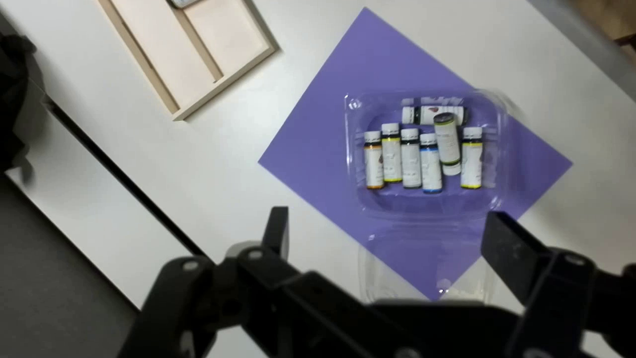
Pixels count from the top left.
**How far apart, point to point, are the spot at pixel (215, 149) and the purple sheet seen at (318, 134)? A rough figure will do.**
They're about 6 inches apart.

**Would you say the spot at pixel (161, 303) is behind the spot at pixel (347, 220), depth-wise, from the camera's view? Answer yes or no.**
no

**What is the depth value of the purple sheet seen at (318, 134)? A rough figure will do.**
About 20 inches from the camera.

**Please report the distance between the lens and the spot at pixel (215, 149). A rough figure will do.**
The spot at pixel (215, 149) sits about 22 inches away.

